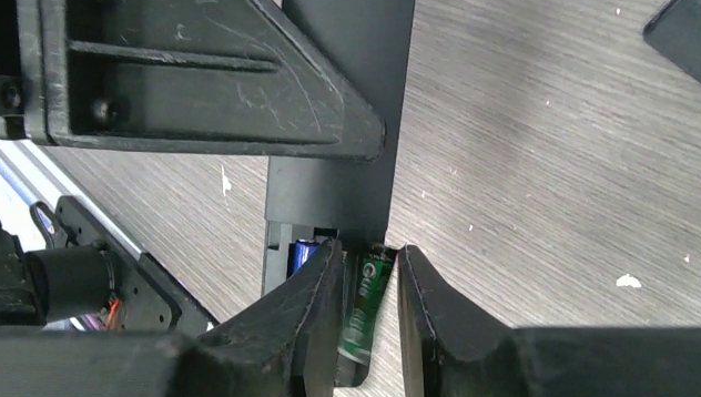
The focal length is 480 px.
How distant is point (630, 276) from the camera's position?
0.223 meters

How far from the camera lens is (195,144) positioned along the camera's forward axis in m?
0.125

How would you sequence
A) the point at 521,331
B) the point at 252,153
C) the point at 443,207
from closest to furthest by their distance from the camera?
1. the point at 521,331
2. the point at 252,153
3. the point at 443,207

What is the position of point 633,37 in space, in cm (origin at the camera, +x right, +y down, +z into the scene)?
(13.6, -7.7, 22.0)

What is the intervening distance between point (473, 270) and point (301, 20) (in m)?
0.180

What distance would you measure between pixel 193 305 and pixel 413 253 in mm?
315

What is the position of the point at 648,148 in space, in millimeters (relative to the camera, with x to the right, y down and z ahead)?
(141, -24, 218)

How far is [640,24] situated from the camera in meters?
0.219

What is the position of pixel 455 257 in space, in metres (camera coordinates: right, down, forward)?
(0.061, 0.034, 0.273)

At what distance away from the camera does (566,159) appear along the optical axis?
0.239 metres

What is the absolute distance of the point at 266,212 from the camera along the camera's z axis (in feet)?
0.486

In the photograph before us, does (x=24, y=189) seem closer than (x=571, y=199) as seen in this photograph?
No

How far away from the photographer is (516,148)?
0.829 feet

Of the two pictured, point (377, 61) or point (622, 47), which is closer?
point (377, 61)

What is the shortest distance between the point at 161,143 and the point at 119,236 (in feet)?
1.235

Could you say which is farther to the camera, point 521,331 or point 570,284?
point 570,284

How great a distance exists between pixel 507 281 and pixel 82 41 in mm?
221

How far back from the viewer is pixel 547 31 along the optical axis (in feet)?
0.795

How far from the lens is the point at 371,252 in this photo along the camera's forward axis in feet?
0.492

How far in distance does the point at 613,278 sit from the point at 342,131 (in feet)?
0.565

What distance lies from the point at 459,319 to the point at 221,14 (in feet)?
0.319

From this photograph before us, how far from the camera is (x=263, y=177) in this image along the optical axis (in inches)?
14.00

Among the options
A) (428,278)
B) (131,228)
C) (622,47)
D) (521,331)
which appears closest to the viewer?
(521,331)
